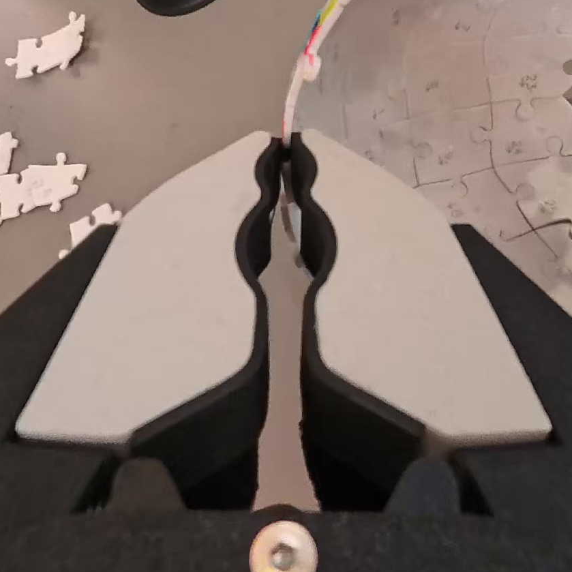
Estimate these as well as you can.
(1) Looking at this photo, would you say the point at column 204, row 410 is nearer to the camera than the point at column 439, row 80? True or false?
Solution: true
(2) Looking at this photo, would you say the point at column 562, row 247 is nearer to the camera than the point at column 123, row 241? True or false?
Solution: false
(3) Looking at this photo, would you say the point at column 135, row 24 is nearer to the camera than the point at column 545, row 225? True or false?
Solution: false
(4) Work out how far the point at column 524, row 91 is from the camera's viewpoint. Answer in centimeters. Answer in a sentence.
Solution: The point at column 524, row 91 appears at a camera distance of 17.0 cm.
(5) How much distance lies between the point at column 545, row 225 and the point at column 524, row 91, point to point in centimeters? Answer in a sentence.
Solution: The point at column 524, row 91 lies at a distance from the point at column 545, row 225 of about 4.5 cm.
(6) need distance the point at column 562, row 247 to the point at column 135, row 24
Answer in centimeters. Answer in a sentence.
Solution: The segment joining the point at column 562, row 247 and the point at column 135, row 24 has a length of 25.2 cm.
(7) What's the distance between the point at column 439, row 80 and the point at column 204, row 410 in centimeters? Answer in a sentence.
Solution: The segment joining the point at column 439, row 80 and the point at column 204, row 410 has a length of 13.7 cm.
